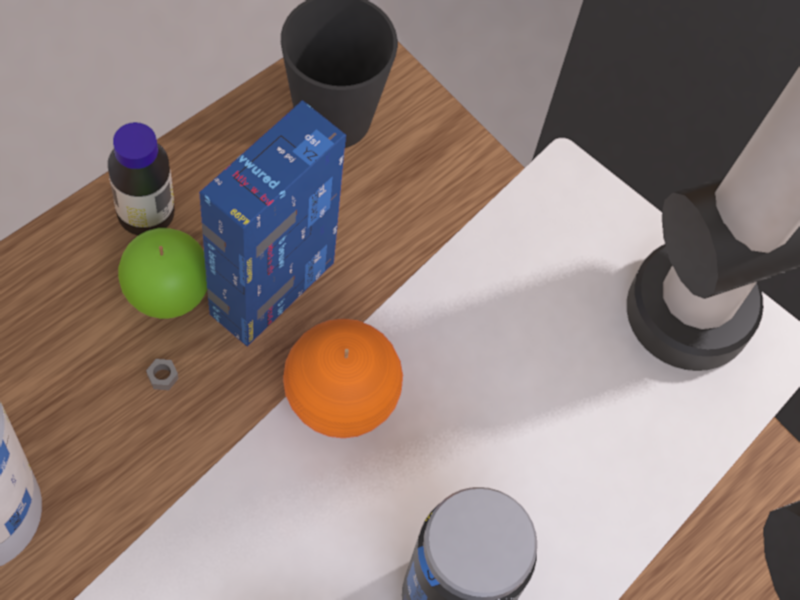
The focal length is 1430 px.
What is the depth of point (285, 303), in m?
1.047
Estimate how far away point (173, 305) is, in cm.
101.0
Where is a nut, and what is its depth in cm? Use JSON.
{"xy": [160, 366], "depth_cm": 102.5}
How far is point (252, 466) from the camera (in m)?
1.004
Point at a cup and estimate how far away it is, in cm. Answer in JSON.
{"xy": [339, 59], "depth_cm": 111.7}
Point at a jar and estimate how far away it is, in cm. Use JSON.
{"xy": [473, 549], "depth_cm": 84.7}
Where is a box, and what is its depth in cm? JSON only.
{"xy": [272, 221], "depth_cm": 91.2}
